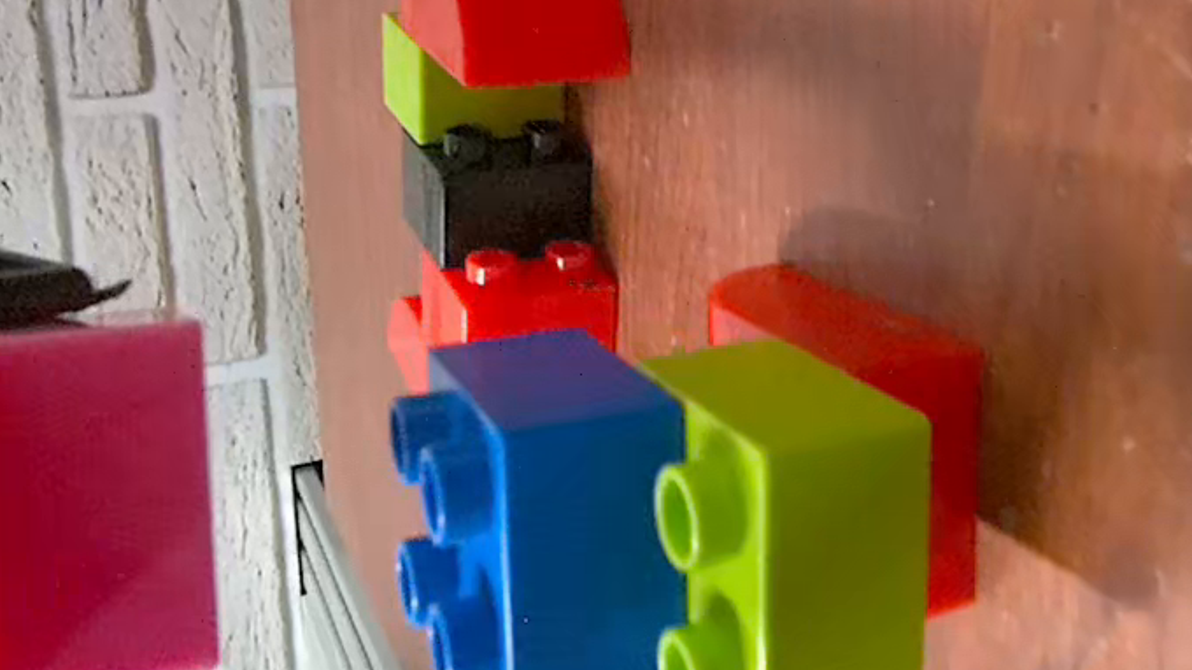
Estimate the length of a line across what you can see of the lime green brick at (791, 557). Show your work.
Physical span ≈ 2.5 cm
Edges: (672, 563), (925, 551)
Apparent span = √((925 - 672)² + (563 - 551)²) = 253 px
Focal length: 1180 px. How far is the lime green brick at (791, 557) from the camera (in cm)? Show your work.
Distance from the camera = focal length · physical span / apparent span = 1180 · 2.5 / 253 = 11.7 cm
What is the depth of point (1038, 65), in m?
0.121
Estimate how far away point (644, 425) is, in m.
0.121
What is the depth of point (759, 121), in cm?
17.1
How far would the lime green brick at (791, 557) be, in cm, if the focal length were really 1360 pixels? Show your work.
Distance from the camera = focal length · physical span / apparent span = 1360 · 2.5 / 253 = 13.4 cm
